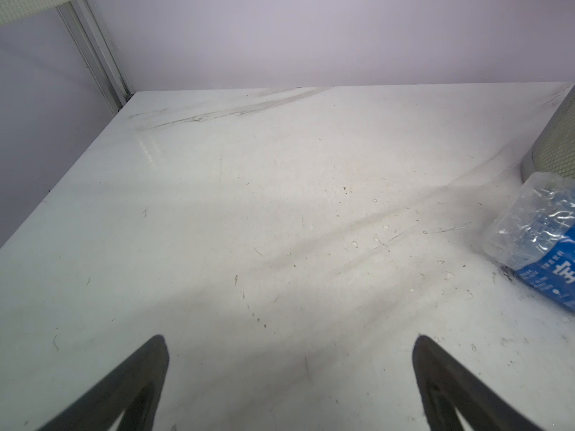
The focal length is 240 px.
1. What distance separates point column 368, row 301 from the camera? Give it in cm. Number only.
16.7
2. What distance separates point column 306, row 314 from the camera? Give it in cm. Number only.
16.4
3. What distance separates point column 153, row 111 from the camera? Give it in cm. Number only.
34.6
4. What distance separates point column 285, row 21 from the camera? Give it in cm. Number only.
34.2
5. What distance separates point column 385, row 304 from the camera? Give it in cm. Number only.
16.5
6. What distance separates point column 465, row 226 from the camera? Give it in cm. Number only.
20.3
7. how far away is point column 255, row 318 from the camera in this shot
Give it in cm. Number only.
16.3
